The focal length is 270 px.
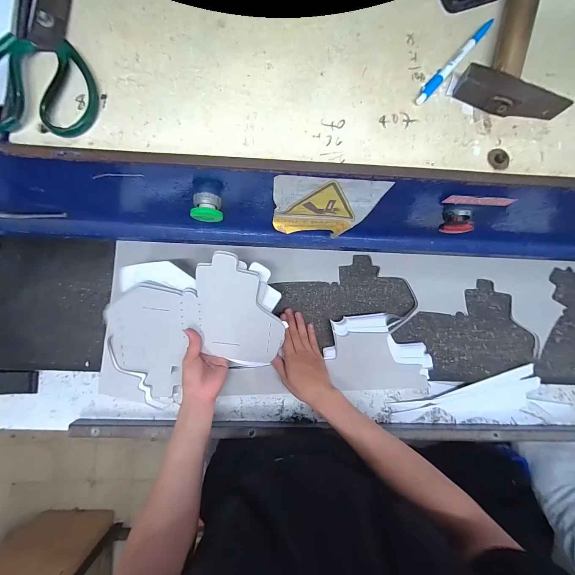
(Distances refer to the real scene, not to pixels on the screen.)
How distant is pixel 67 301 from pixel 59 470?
1.512 m

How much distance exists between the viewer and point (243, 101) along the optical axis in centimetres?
28.7

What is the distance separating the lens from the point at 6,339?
1.772 ft

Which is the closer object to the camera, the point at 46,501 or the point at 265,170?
the point at 265,170

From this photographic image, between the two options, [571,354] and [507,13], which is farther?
[571,354]

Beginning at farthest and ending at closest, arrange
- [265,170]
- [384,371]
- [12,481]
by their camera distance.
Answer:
[12,481]
[384,371]
[265,170]

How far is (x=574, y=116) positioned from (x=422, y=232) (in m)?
0.202

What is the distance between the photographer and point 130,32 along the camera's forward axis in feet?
0.949

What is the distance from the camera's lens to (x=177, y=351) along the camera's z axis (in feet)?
1.650

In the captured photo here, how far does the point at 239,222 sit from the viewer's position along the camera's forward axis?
1.485 feet

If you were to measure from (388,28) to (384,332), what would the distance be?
1.478ft

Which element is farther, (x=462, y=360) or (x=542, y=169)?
(x=462, y=360)

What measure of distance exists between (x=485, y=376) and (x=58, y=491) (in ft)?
6.500

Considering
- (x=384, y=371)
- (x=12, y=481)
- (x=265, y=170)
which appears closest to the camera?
(x=265, y=170)

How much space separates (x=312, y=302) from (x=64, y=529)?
1438mm

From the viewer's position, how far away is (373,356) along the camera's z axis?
0.546 m

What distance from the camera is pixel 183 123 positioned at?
0.281 meters

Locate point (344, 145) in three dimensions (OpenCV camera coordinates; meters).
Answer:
(0.060, -0.150, 0.287)

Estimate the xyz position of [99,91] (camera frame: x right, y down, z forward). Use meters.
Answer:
(-0.192, -0.200, 0.277)

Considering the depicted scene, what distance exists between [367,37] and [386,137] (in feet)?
0.397

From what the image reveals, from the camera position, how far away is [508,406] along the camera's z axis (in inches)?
22.76

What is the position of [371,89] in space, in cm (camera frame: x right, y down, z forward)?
(9.1, -21.5, 29.5)

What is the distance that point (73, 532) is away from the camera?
1.090m
